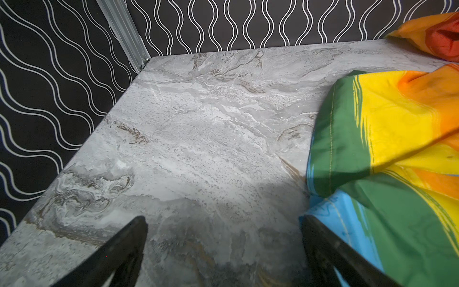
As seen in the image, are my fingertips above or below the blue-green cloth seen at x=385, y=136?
Below.
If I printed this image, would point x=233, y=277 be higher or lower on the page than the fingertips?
Lower.
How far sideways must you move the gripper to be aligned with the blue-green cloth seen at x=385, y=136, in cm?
15.5cm to the right.
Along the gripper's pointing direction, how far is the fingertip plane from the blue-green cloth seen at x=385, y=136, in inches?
Approximately 2.9in.
